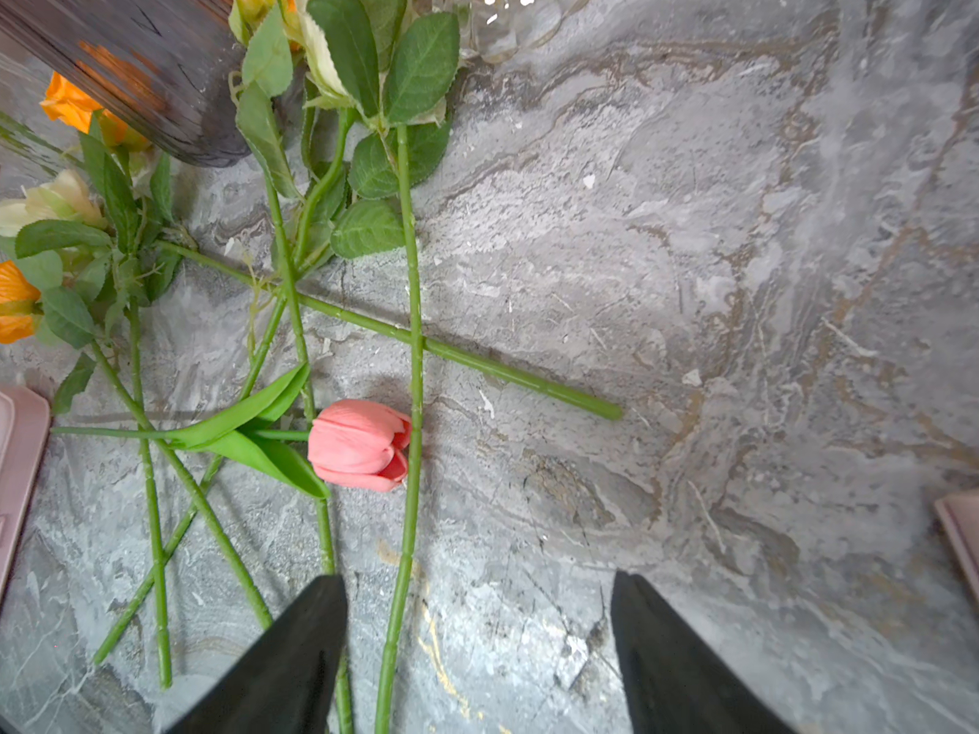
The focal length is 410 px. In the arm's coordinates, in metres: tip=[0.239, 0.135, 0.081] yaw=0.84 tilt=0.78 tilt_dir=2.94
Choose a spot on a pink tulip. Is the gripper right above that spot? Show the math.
Pink tulip: pixel (360, 434)
Spot straight below the gripper: (567, 535)
Error right in the picture ≈ -0.079 m
Error up in the picture ≈ 0.035 m
Picture right, in the arm's axes = (cos(yaw), sin(yaw)) = (cos(0.84), sin(0.84)) = (0.667, 0.745)
Picture up, in the arm's axes = (-sin(yaw), cos(yaw)) = (-0.745, 0.667)
Move = error right × picture right + error up × picture up = -0.079 × (0.667, 0.745) + 0.035 × (-0.745, 0.667) = (-0.079, -0.036) m
Target = tip + move = (0.239, 0.135) + (-0.079, -0.036) = (0.160, 0.099) m
Distance to move = √((-0.079)² + (-0.036)²) = 0.087 m
Lined up (within 0.02 m)? 0.087 ≥ 0.02, so no
